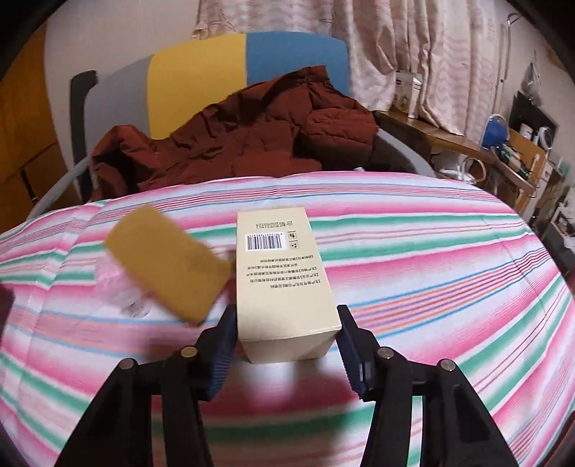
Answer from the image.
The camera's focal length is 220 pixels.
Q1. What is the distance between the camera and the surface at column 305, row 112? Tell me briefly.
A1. It's roughly 24.1 in from the lens.

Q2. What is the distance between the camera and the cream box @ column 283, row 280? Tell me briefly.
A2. Its depth is about 4.7 in.

